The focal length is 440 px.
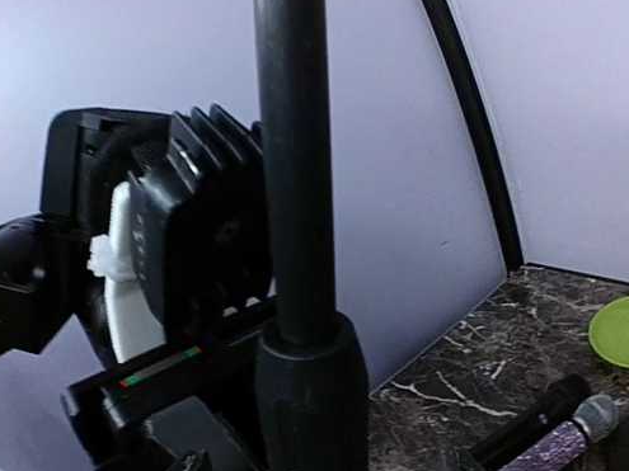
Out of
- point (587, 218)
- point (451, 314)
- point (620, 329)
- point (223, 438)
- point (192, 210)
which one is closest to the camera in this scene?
point (192, 210)

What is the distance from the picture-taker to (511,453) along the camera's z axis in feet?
1.283

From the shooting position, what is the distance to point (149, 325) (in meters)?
0.132

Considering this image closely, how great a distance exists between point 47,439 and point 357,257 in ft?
1.679

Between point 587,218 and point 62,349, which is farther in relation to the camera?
point 587,218

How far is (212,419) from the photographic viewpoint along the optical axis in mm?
114

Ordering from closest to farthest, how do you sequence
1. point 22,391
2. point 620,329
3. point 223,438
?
point 223,438
point 22,391
point 620,329

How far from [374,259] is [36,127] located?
0.498 m

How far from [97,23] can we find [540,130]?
25.93 inches

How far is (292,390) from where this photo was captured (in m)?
0.074

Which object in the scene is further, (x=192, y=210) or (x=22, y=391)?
(x=22, y=391)

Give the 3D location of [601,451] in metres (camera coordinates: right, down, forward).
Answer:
(0.309, 0.230, 0.357)

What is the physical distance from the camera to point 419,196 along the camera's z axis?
0.686 meters

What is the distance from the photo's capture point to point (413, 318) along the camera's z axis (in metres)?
0.705

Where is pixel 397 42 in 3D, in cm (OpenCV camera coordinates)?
(13.0, -30.9, 64.1)

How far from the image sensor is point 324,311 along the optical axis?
0.073 m

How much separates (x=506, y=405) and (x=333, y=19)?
1.903 ft

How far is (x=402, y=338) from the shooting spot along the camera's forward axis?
69.7cm

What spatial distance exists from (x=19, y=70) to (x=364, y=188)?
0.490 meters

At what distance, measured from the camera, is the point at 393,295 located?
26.70 inches

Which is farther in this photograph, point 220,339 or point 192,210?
point 220,339

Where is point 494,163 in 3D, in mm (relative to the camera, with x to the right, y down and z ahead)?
(324, -132, 732)

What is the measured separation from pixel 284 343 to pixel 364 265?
22.70 inches
